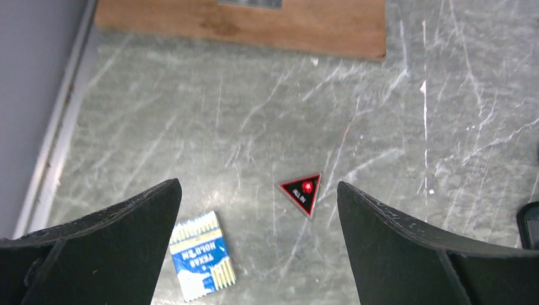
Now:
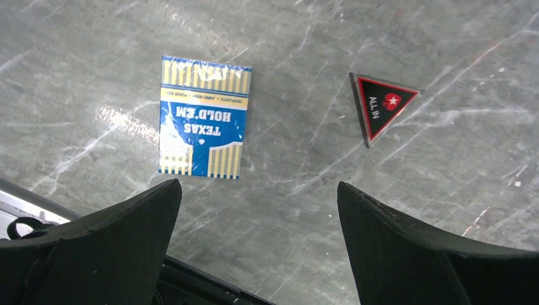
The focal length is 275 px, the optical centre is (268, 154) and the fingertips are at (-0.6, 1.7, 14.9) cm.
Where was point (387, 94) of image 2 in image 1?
[302, 184]
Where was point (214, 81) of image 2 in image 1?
[197, 228]
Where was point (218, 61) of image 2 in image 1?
[197, 216]
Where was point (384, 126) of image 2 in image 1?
[312, 203]
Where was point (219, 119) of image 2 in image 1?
[209, 249]
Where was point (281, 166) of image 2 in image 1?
[264, 261]
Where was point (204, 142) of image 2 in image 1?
[206, 268]
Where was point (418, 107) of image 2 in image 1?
[328, 181]
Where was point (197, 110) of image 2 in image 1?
[193, 250]
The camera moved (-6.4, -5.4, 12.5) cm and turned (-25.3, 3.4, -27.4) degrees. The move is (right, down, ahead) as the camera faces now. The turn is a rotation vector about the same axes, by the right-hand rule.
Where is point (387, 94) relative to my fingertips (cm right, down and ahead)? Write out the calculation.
In image 1: (302, 184)
Lens distortion: small
Corrected for the turn = (302, 184) rotated by (25.3, -3.4, 27.4) degrees = (298, 73)
Disparity in x = 298 − 387 = -89 px
Pixels from centre = 298 − 268 = 30 px
Depth = (focal length × move right − pixels from centre × move ahead) ÷ disparity = (275 × (-6.4) − 30 × 12.5) ÷ (-89) = (-1760 − 375) ÷ (-89) = -2135 ÷ (-89) = 24.0 cm
Right of the camera = (x − centre x) × depth ÷ focal length = (387 − 268) × 24.0 ÷ 275 = 10.4 cm
Down from the camera = (y − centre y) × depth ÷ focal length = (94 − 154) × 24.0 ÷ 275 = -5.2 cm
Offset = (right, down, depth) − fingertips = (10.4, -5.2, 24.0) − (-0.6, 1.7, 14.9) = (11.0, -6.9, 9.1) cm
If I closed now, would that point be between the fingertips? no
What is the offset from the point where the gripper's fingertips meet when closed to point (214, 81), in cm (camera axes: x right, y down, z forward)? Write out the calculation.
In image 1: (197, 228)
Lens distortion: small
Corrected for the turn = (197, 228) rotated by (25.3, -3.4, 27.4) degrees = (181, 63)
Disparity in x = 181 − 214 = -33 px
Pixels from centre = 181 − 268 = -87 px
Depth = (focal length × move right − pixels from centre × move ahead) ÷ disparity = (275 × (-6.4) − (-87) × 12.5) ÷ (-33) = (-1760 − (-1087.5)) ÷ (-33) = -672.5 ÷ (-33) = 20.4 cm
Right of the camera = (x − centre x) × depth ÷ focal length = (214 − 268) × 20.4 ÷ 275 = -4.0 cm
Down from the camera = (y − centre y) × depth ÷ focal length = (81 − 154) × 20.4 ÷ 275 = -5.4 cm
Offset = (right, down, depth) − fingertips = (-4.0, -5.4, 20.4) − (-0.6, 1.7, 14.9) = (-3.4, -7.1, 5.5) cm
If I closed now, would that point be between the fingertips? no
